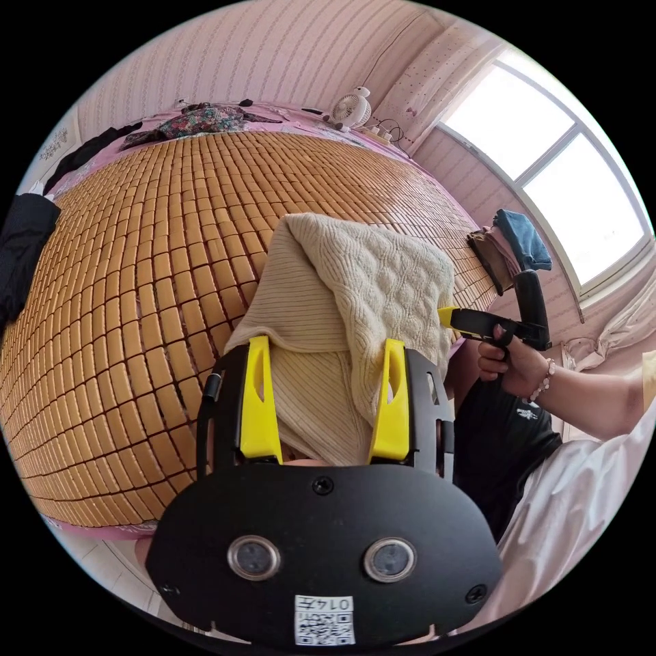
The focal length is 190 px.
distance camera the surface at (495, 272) 52.1 centimetres
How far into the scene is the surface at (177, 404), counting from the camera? 13.7 centimetres
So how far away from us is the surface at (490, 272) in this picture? 53.2 centimetres
